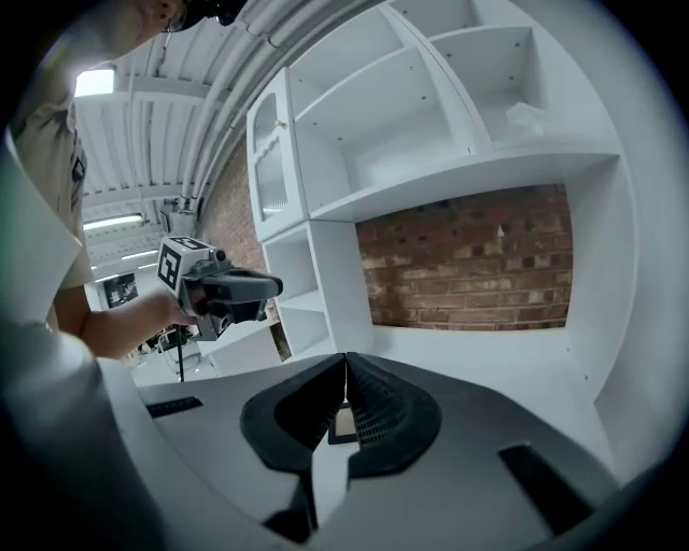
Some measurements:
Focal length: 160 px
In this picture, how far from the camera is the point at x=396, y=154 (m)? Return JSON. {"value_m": 0.458}
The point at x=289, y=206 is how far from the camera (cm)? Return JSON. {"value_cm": 42.9}
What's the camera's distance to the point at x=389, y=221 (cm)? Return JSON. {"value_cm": 60.8}
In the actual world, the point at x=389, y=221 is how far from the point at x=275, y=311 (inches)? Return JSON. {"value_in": 43.1}
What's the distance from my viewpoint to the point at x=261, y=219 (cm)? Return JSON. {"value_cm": 54.2}
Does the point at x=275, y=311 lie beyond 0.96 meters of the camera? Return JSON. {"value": true}
